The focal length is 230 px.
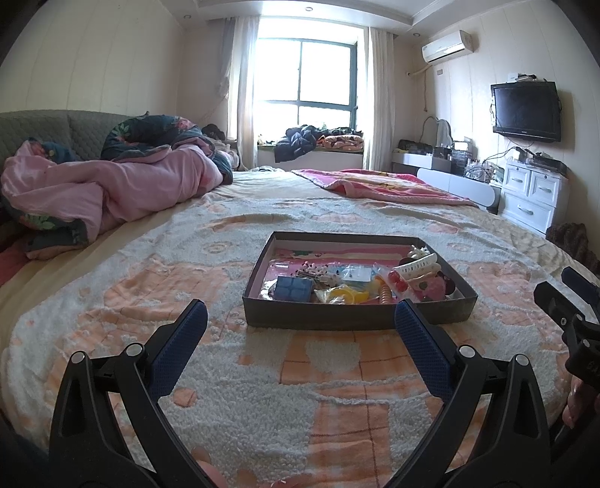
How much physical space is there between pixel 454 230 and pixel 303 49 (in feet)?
11.99

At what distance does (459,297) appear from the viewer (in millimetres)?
272

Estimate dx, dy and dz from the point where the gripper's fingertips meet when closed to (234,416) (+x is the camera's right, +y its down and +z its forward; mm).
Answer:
(-52, 106, 8)

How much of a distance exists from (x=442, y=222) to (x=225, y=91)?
277.3 centimetres

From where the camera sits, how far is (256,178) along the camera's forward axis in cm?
141.7

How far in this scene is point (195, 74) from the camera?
7.332 feet

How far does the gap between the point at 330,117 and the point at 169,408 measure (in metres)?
3.70

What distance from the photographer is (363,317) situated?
23.8 cm

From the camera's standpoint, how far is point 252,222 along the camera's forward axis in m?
0.61

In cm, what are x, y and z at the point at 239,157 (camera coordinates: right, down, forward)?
(-68.5, -93.0, 247.5)

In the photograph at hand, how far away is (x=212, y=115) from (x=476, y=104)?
308.1 cm

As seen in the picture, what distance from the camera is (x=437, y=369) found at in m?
0.06

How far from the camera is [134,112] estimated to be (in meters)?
1.50

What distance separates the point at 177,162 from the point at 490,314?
1.00 metres

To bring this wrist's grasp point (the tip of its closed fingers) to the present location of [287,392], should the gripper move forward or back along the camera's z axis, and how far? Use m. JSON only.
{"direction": "forward", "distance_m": 0.037}

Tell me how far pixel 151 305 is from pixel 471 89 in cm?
297.1

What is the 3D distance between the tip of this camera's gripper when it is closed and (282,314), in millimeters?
123

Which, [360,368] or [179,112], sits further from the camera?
[179,112]

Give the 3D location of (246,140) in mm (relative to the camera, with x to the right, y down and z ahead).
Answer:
(-616, -1160, 2505)

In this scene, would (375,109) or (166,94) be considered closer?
(166,94)

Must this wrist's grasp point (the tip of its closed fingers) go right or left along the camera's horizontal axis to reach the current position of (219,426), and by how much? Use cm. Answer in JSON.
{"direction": "left", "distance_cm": 6.1}

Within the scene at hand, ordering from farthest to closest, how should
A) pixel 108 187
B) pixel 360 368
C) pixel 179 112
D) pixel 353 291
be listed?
pixel 179 112, pixel 108 187, pixel 353 291, pixel 360 368

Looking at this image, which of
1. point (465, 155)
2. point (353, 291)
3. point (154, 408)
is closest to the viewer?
point (154, 408)

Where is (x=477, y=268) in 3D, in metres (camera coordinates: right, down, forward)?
(0.372, 0.061, 0.376)

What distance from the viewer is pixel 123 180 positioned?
1.766ft

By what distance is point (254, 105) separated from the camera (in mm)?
2376

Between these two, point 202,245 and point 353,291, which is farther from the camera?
point 202,245
